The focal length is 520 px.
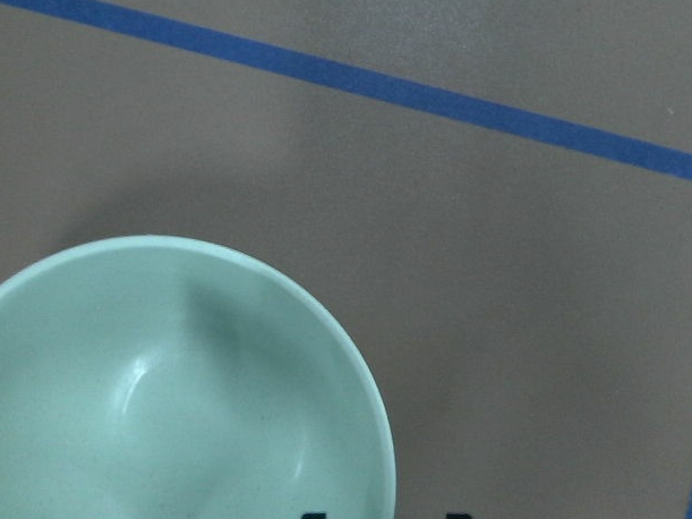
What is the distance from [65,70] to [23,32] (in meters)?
0.02

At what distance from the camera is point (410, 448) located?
0.20m

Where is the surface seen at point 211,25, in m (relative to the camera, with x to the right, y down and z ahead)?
(-0.050, -0.088, 0.194)

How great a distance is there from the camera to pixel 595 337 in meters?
0.20

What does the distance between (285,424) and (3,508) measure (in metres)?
0.09

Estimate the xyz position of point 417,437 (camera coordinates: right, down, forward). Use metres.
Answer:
(0.027, 0.067, 0.197)

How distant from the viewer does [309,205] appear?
0.642 feet

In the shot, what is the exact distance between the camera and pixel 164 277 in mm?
152

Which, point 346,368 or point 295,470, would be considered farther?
point 295,470

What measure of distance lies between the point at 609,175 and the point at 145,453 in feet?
0.65

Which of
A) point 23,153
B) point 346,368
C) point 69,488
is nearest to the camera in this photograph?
point 346,368

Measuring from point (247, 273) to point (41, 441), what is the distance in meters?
0.09

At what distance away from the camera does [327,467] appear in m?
0.17

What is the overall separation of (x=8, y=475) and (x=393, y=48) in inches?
7.66

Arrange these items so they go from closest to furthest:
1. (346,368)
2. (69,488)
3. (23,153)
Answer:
(346,368), (69,488), (23,153)

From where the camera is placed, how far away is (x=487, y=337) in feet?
0.65

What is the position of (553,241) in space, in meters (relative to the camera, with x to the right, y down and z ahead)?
(0.078, -0.007, 0.199)

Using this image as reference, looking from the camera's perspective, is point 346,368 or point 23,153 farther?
point 23,153

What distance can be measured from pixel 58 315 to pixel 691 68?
23.9 centimetres

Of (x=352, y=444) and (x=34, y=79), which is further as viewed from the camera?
(x=34, y=79)

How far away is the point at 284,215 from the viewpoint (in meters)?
0.20

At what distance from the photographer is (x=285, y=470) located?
18.6cm

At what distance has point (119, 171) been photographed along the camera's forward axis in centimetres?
19.3
